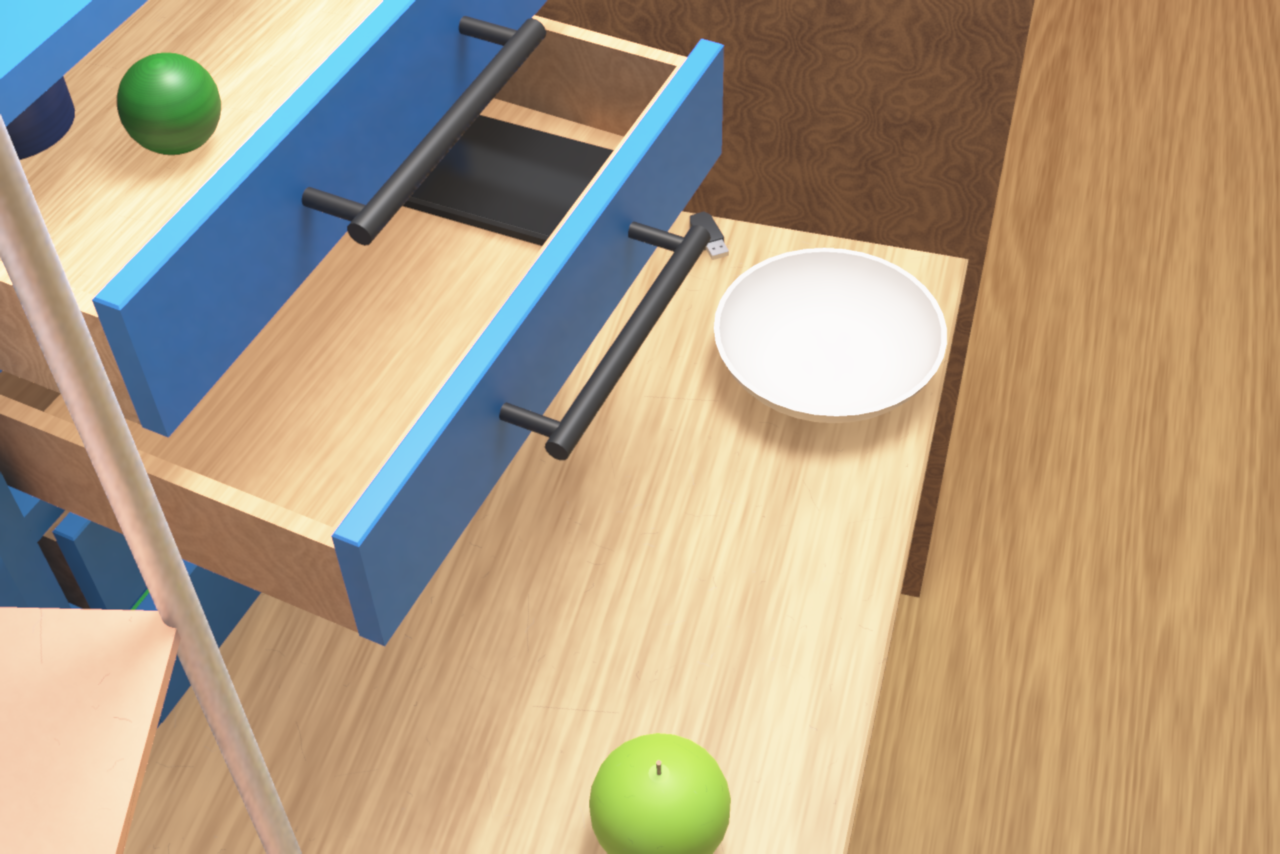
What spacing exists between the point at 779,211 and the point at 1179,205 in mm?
1020

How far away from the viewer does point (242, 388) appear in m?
0.729

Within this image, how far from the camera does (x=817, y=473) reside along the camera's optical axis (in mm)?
945

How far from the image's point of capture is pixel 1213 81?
7.964 feet

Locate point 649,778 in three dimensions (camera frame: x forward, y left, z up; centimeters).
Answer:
(75.0, -0.4, -16.3)

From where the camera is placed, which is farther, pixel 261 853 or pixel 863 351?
pixel 863 351

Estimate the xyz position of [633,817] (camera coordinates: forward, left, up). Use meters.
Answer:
(0.745, 0.003, -0.180)

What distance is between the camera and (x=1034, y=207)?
2.256 metres

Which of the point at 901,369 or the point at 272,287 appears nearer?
the point at 272,287

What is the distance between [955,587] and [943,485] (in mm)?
148

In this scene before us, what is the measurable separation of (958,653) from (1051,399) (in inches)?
15.97

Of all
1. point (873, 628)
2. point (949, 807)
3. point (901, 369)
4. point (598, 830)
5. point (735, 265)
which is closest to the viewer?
point (598, 830)

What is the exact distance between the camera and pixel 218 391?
728mm

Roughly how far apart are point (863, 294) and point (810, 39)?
1.213 feet

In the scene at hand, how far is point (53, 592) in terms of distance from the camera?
0.723m

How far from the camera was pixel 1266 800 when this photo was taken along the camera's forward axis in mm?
1665

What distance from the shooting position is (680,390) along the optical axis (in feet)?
3.247

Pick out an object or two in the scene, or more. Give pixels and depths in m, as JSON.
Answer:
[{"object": "bowl", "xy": [830, 334], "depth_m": 1.012}, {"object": "USB stick", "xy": [717, 236], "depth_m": 1.067}]
